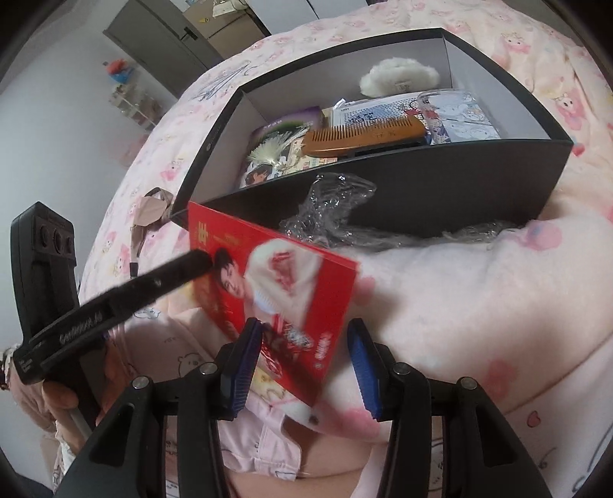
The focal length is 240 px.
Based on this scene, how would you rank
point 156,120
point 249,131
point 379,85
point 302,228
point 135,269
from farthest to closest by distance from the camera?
1. point 156,120
2. point 135,269
3. point 249,131
4. point 379,85
5. point 302,228

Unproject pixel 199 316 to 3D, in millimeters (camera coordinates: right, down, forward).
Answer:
(-94, 50, 198)

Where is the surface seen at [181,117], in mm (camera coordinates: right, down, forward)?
(-435, -513, 644)

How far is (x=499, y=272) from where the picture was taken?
0.099 metres

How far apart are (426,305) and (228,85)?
914 millimetres

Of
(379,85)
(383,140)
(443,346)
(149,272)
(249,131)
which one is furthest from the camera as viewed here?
(249,131)

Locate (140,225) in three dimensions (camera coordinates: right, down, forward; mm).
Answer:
(-338, -77, 404)

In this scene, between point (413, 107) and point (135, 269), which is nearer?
point (413, 107)

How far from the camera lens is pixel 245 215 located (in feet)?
0.538

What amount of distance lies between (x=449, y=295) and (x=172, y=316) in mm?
301

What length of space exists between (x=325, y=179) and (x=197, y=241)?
100mm

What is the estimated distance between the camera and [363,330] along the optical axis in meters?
0.102

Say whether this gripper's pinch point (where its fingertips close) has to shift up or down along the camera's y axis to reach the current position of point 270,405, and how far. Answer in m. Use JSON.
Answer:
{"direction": "down", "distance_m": 0.052}

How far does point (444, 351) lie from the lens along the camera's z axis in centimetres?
9.0

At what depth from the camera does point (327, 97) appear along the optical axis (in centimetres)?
26.8

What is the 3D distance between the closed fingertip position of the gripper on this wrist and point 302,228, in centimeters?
6.4

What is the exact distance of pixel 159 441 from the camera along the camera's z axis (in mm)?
49

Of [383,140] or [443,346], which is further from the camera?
[383,140]

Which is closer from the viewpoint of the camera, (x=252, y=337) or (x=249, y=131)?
(x=252, y=337)

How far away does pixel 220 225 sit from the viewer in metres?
0.131

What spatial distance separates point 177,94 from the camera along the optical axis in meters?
2.044

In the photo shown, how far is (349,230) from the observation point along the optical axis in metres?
0.153

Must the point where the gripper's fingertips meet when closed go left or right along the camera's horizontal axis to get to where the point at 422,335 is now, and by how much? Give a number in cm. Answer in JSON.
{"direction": "right", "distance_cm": 5.7}

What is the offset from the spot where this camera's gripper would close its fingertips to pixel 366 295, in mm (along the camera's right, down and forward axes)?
(35, -18, 1)

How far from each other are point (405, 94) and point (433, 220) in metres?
0.179

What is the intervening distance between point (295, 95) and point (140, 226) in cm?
39.6

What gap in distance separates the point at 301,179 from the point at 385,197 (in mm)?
49
